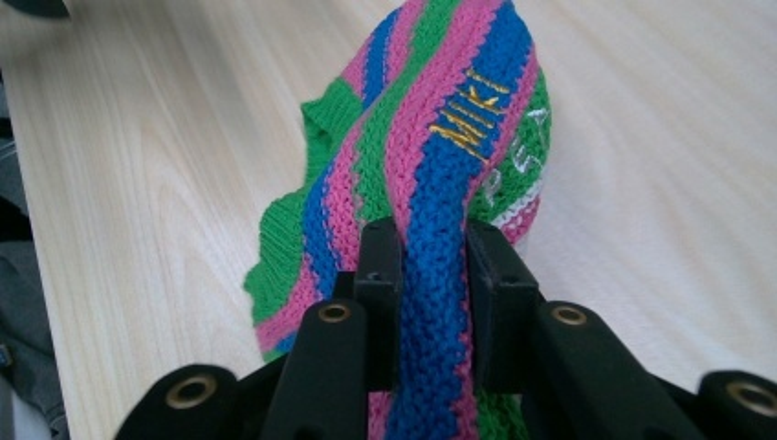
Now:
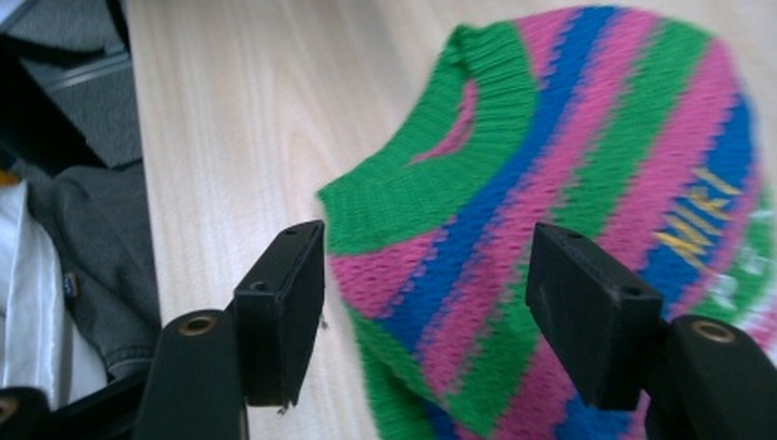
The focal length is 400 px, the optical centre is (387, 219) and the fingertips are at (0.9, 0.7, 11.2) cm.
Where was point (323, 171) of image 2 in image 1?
[187, 214]
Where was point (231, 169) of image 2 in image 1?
[109, 228]
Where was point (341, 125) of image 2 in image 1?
[201, 171]
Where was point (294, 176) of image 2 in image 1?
[162, 223]
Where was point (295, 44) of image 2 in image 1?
[158, 105]
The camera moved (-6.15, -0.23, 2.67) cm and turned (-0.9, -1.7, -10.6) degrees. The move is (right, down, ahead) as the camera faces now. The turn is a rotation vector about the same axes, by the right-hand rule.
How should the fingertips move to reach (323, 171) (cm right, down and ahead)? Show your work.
Match in image 1: (187, 214)
Lens distortion: small
Without the rotation = (187, 214) rotated by (0.9, 1.7, 10.6) degrees = (206, 173)
Disparity in x = 206 − 323 = -117 px
Pixels from centre = 206 − 387 = -181 px
Depth = (focal length × move right − pixels from centre × move ahead) ÷ disparity = (400 × (-6.15) − (-181) × 2.67) ÷ (-117) = (-2460 − (-483.27)) ÷ (-117) = -1976.73 ÷ (-117) = 16.9 cm
Right of the camera = (x − centre x) × depth ÷ focal length = (323 − 387) × 16.9 ÷ 400 = -2.7 cm
Down from the camera = (y − centre y) × depth ÷ focal length = (171 − 219) × 16.9 ÷ 400 = -2.0 cm
Offset = (right, down, depth) − fingertips = (-2.7, -2.0, 16.9) − (0.9, 0.7, 11.2) = (-3.6, -2.7, 5.7) cm
If I closed now, would that point be between the fingertips? no
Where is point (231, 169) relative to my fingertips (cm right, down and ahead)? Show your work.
Match in image 1: (109, 228)
Lens distortion: small
Without the rotation = (109, 228) rotated by (0.9, 1.7, 10.6) degrees = (130, 172)
Disparity in x = 130 − 231 = -101 px
Pixels from centre = 130 − 387 = -257 px
Depth = (focal length × move right − pixels from centre × move ahead) ÷ disparity = (400 × (-6.15) − (-257) × 2.67) ÷ (-101) = (-2460 − (-686.19)) ÷ (-101) = -1773.81 ÷ (-101) = 17.6 cm
Right of the camera = (x − centre x) × depth ÷ focal length = (231 − 387) × 17.6 ÷ 400 = -6.9 cm
Down from the camera = (y − centre y) × depth ÷ focal length = (169 − 219) × 17.6 ÷ 400 = -2.2 cm
Offset = (right, down, depth) − fingertips = (-6.9, -2.2, 17.6) − (0.9, 0.7, 11.2) = (-7.8, -2.9, 6.4) cm
If I closed now, would that point be between the fingertips? no
